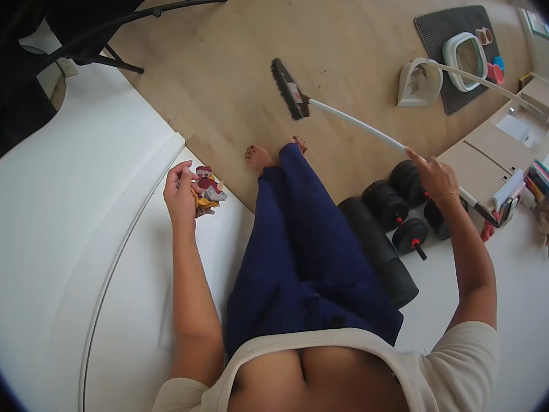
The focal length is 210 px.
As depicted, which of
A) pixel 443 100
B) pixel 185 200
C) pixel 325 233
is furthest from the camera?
pixel 443 100

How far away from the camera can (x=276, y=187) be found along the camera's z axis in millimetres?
732

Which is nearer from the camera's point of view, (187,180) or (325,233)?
(187,180)

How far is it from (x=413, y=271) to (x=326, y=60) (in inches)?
36.75

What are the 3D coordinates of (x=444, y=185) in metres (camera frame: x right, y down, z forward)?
(0.334, -0.042, 0.313)

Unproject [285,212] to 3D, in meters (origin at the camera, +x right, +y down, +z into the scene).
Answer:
(0.032, 0.019, 0.611)

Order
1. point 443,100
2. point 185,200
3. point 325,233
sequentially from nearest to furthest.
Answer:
point 185,200 → point 325,233 → point 443,100

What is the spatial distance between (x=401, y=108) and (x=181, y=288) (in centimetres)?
109.7

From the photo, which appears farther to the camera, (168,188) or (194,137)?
(194,137)

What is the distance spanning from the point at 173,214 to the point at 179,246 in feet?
0.184

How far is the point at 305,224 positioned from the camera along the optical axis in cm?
55.1

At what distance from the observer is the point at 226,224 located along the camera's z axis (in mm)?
774

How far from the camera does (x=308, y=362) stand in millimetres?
198

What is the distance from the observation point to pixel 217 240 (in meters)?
0.692

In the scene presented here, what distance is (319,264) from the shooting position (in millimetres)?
442

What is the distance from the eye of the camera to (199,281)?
0.338 m

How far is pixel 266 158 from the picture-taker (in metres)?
0.886

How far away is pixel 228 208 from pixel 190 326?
60.4 cm

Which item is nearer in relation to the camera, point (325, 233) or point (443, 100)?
point (325, 233)

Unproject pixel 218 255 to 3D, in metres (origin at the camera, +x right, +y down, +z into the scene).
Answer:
(-0.180, 0.158, 0.650)

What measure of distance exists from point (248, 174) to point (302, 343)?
2.725ft

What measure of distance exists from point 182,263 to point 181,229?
0.059 metres

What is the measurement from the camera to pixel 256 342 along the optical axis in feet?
0.717
